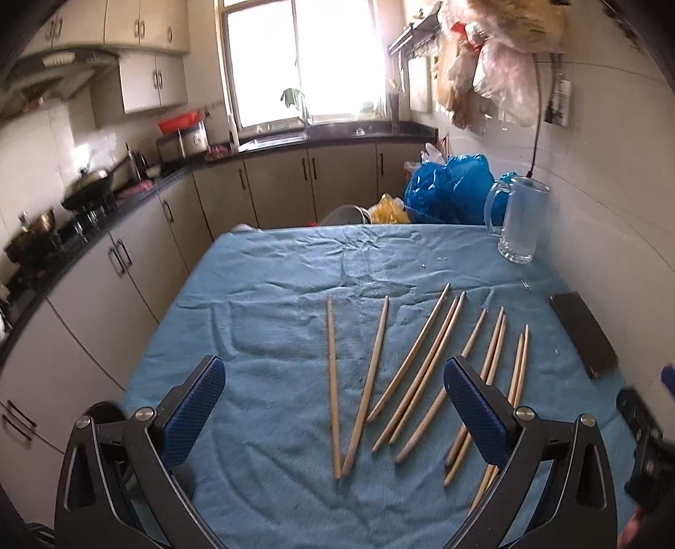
- Pick the farther one: the point at (175, 161) or the point at (224, 256).
- the point at (175, 161)
- What depth does the camera see the blue cloth located at (274, 270) at? Measure in feet.
- 1.4 ft
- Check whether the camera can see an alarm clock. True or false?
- false
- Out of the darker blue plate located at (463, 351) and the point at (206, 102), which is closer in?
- no darker blue plate in this image
- how far the point at (325, 133) from the point at (208, 217)
Measure in feet.
- 3.0 ft
